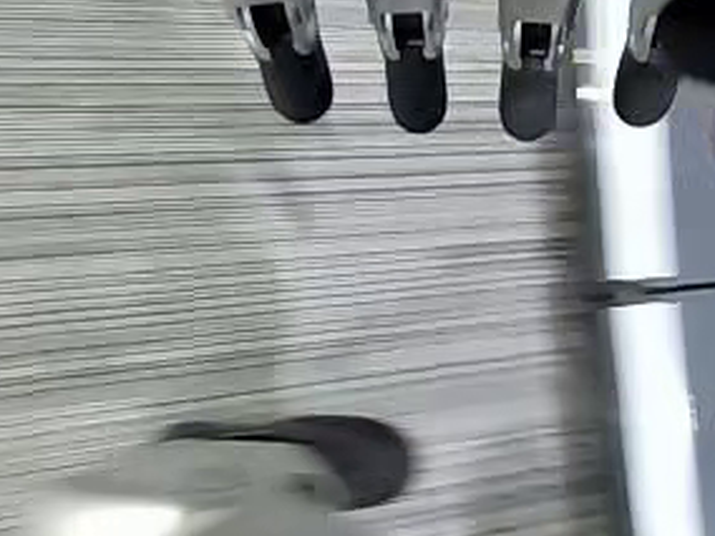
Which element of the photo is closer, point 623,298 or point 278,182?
point 623,298

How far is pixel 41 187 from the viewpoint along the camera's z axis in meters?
0.589

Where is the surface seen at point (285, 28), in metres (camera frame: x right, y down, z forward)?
(-0.013, -0.047, 0.162)

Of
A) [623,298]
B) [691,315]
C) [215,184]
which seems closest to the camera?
[691,315]

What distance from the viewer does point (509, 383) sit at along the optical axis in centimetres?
62.4

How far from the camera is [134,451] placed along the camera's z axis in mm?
586

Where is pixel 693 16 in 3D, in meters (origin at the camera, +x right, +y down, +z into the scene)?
(0.026, -0.020, 0.058)

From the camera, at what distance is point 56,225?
0.589m

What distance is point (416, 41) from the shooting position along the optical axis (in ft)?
0.593

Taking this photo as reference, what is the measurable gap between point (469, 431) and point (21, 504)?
306 millimetres

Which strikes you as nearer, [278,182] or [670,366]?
[670,366]

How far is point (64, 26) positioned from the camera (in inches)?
23.37

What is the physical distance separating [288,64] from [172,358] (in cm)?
44.7

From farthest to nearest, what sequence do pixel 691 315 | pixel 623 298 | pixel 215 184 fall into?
pixel 215 184
pixel 623 298
pixel 691 315

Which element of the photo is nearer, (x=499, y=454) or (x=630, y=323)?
(x=630, y=323)

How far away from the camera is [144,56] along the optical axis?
1.964 feet

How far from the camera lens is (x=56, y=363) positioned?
586 mm

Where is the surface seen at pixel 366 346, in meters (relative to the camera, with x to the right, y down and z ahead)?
(0.008, 0.060, 0.611)

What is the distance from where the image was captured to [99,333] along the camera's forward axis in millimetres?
590

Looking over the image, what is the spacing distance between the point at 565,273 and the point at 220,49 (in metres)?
0.312

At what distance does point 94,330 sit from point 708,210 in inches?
16.68

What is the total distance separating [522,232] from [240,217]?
0.216 metres

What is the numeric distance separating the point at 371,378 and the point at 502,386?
105mm
